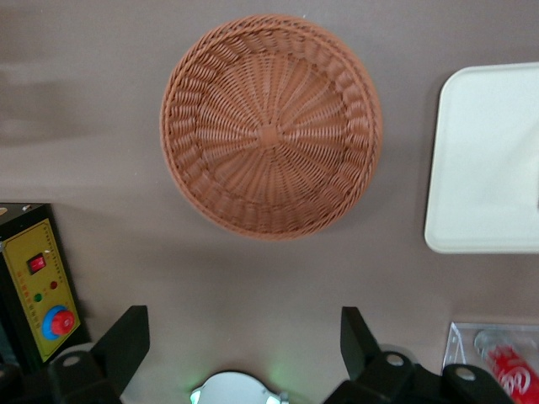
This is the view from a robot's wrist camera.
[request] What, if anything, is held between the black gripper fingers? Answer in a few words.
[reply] Nothing is being held
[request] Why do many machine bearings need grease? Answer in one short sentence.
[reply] Grease reduces friction and wear between the moving parts.
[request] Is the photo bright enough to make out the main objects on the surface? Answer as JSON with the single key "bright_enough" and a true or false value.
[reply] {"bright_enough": true}
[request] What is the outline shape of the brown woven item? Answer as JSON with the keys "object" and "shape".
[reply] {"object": "brown woven item", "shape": "round"}
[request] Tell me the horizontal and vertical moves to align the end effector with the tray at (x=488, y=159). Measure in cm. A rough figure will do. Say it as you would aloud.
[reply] Right thirty-two centimetres / up seven centimetres.
